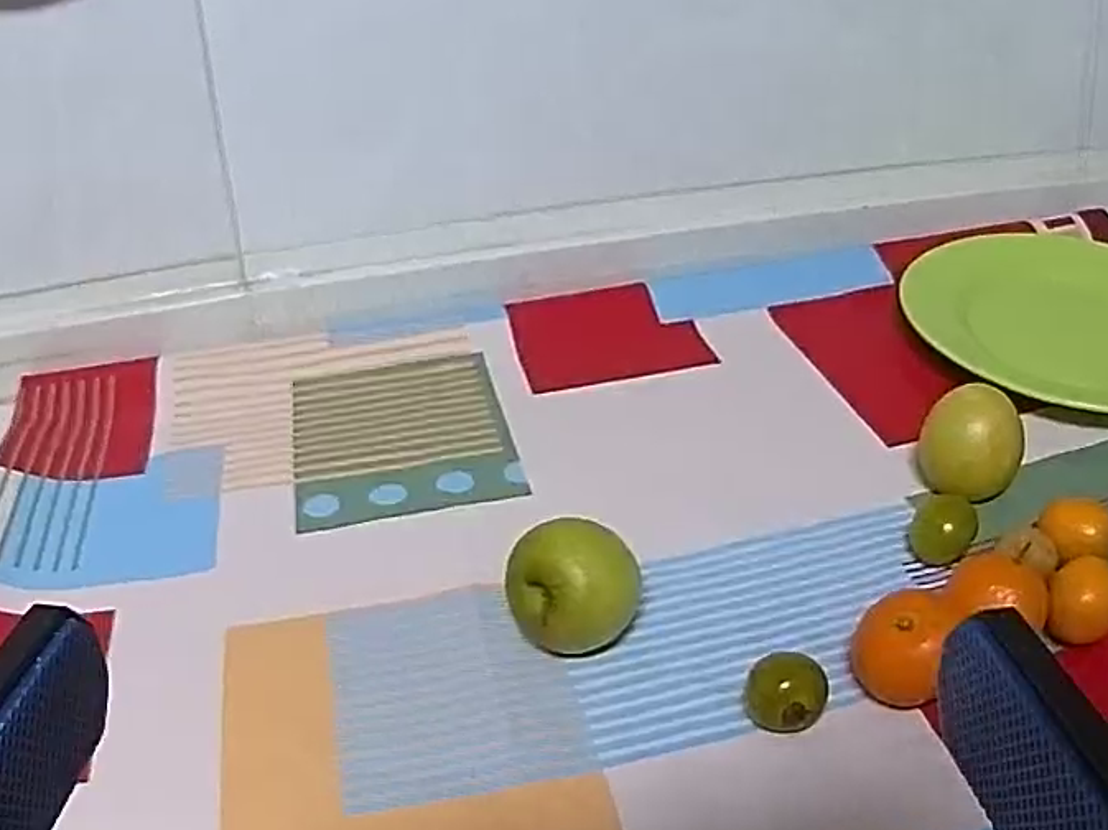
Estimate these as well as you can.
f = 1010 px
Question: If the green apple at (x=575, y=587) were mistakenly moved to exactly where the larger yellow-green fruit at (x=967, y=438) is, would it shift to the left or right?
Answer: right

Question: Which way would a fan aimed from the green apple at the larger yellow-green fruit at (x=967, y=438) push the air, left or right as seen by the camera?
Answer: right

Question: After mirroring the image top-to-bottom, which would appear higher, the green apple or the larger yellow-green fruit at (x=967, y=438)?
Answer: the green apple

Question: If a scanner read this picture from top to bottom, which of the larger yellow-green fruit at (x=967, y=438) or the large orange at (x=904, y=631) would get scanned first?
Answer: the larger yellow-green fruit

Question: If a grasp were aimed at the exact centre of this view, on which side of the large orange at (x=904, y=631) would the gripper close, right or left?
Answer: left

